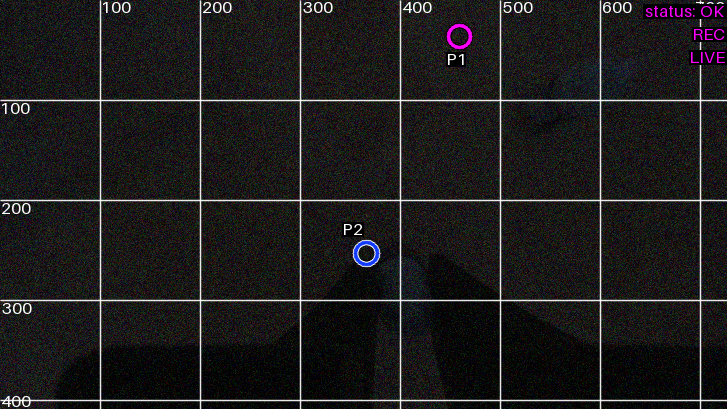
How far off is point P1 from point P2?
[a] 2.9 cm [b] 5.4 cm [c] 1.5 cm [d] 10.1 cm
d
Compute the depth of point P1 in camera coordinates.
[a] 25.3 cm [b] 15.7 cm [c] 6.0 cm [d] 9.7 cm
b
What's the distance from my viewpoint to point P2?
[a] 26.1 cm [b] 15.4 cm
b
